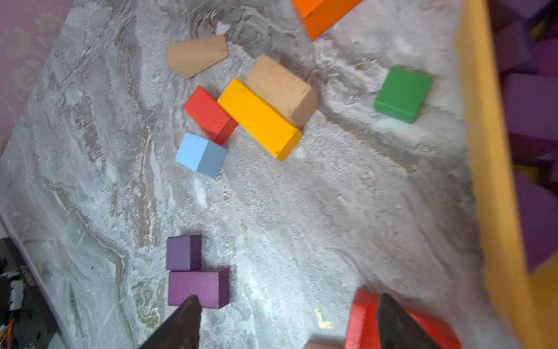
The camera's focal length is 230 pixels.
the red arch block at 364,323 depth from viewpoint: 0.136m
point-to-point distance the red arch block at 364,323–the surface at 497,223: 0.088m
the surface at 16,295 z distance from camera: 0.313m
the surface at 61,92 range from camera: 0.394m
